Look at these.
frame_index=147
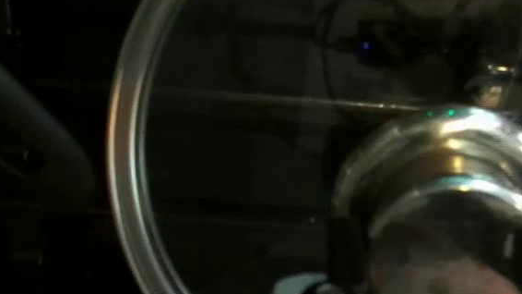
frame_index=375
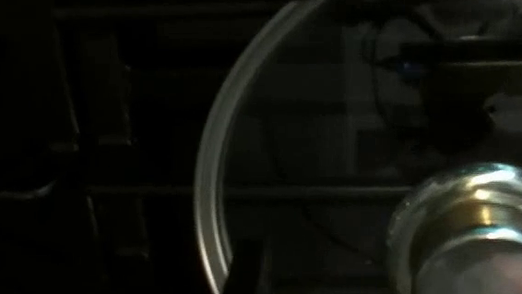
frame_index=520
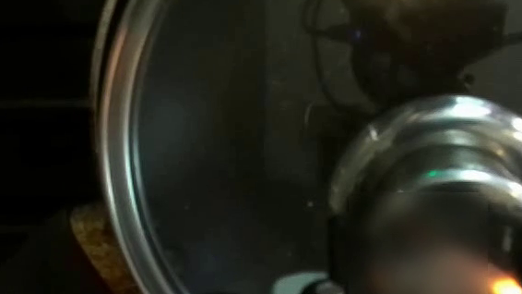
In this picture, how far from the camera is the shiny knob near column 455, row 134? approx. 15.7cm
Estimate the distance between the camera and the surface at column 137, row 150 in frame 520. approx. 20.0cm
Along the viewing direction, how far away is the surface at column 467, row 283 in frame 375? approx. 18.1cm
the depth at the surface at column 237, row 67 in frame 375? approx. 21.8cm
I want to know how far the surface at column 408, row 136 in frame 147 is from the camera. approx. 16.6cm
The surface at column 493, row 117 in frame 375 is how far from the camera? approx. 25.0cm
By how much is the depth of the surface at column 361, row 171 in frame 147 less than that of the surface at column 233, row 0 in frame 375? 6.0cm
